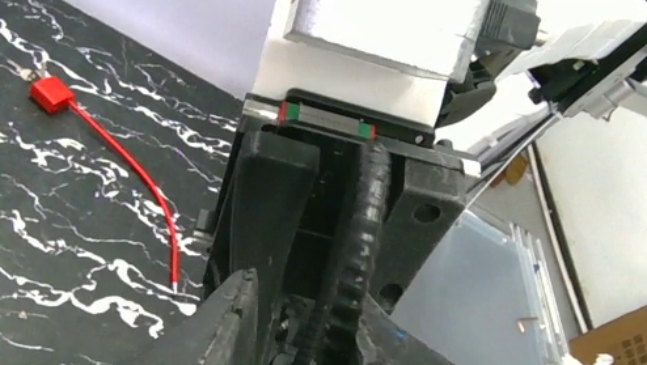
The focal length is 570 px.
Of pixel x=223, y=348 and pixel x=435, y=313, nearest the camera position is pixel x=223, y=348.
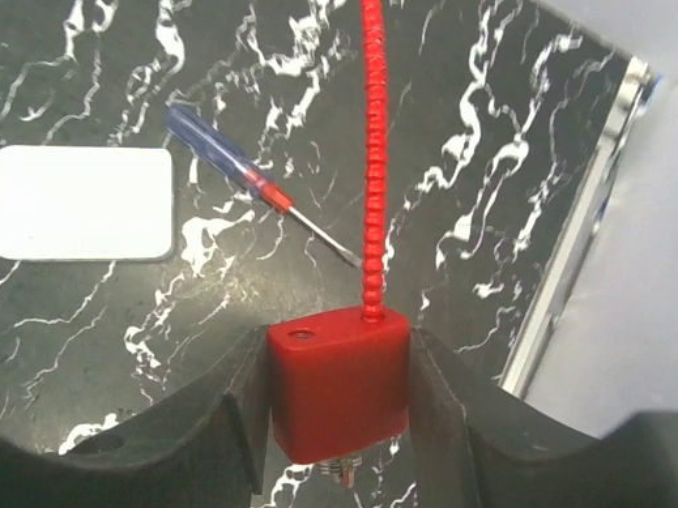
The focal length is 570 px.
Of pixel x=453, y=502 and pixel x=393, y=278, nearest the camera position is pixel x=453, y=502.
